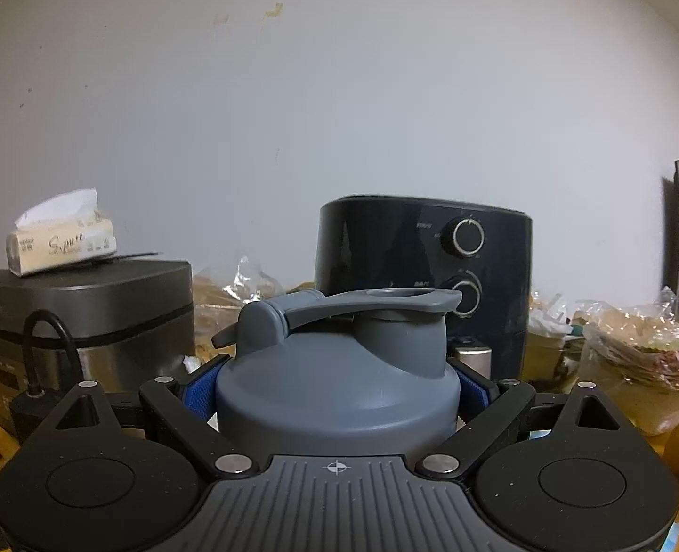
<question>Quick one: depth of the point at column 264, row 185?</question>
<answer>Somewhere near 0.724 m.</answer>
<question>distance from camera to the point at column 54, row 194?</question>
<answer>About 0.667 m.</answer>
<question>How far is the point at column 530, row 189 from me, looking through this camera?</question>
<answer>0.782 m or so.</answer>
